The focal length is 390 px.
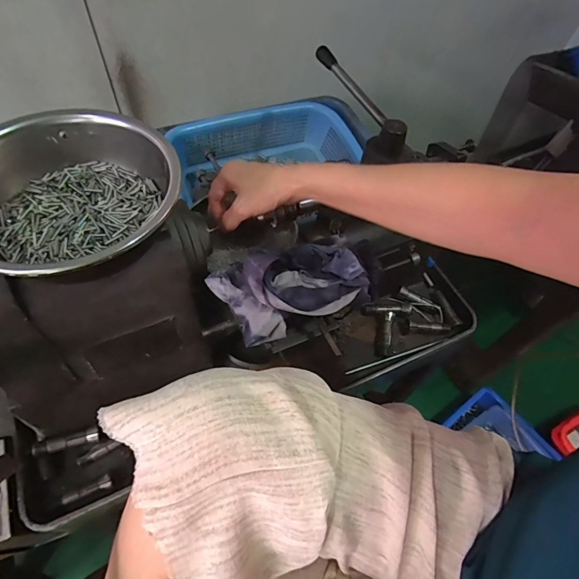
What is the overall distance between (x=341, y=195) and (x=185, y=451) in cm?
25.7

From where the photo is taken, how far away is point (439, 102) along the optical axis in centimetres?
110.5

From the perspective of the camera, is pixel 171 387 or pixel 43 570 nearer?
pixel 171 387

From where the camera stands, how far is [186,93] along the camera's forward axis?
0.76 metres

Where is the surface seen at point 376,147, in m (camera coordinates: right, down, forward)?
(0.111, -0.182, 0.495)

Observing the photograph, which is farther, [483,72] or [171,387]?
[483,72]

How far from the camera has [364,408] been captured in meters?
0.34

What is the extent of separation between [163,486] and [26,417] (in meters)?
0.28

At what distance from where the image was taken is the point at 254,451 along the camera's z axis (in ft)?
0.86

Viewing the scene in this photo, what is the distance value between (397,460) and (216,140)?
0.63 m

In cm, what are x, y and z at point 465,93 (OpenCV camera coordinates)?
(48.2, -53.5, 106.1)

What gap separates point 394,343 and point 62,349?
483 mm

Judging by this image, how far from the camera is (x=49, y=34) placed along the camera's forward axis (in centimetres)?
60.4

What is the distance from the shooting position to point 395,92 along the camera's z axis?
1088 millimetres

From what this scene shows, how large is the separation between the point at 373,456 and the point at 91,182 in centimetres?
35.5

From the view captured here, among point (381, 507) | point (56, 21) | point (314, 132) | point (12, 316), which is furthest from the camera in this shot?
point (314, 132)

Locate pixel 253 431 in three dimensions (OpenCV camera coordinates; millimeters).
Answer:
(-25, 98, 267)

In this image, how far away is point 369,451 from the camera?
307mm

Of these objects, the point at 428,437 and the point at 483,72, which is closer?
the point at 428,437

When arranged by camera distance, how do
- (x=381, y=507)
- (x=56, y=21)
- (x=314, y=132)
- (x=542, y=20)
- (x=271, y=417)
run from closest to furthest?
(x=271, y=417)
(x=381, y=507)
(x=56, y=21)
(x=314, y=132)
(x=542, y=20)

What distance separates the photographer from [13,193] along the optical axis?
356 mm

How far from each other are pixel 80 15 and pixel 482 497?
81.9cm

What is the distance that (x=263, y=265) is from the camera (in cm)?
37.1
